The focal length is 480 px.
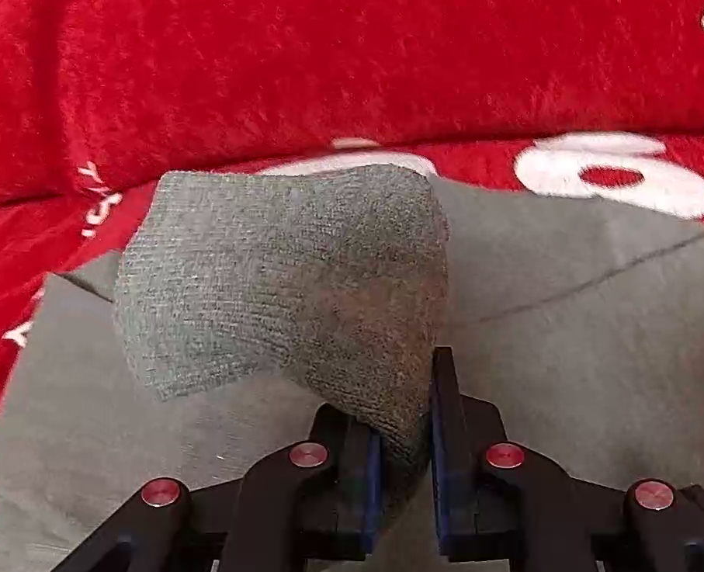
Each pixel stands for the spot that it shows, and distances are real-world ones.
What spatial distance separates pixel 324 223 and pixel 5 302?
39.7cm

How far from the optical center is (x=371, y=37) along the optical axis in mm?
254

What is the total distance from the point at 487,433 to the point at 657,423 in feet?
0.412

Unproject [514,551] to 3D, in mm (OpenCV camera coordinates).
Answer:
(24, 44, 66)

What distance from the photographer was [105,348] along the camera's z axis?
0.845ft

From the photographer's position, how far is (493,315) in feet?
0.727

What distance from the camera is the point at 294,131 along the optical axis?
32.6 centimetres

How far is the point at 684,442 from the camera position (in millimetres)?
153

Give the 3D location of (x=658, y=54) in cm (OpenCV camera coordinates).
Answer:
(18.6, -14.0, 22.4)

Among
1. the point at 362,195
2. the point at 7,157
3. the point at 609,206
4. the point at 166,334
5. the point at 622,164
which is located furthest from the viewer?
the point at 7,157

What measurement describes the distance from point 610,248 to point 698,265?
50mm

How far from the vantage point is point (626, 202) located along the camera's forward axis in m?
0.247

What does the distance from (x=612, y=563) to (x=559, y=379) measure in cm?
13.7

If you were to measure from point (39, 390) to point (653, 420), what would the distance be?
0.320 m

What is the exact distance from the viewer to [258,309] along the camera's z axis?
9.5 centimetres

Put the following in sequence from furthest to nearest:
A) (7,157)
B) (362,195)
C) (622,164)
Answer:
(7,157), (622,164), (362,195)

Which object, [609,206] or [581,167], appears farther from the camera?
[581,167]

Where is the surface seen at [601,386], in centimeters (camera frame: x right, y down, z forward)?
(10.4, 4.5, 18.1)

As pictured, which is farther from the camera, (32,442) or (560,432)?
(32,442)

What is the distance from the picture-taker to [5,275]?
37.7 centimetres

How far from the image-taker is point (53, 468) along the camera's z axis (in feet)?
0.676

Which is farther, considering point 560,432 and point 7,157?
point 7,157
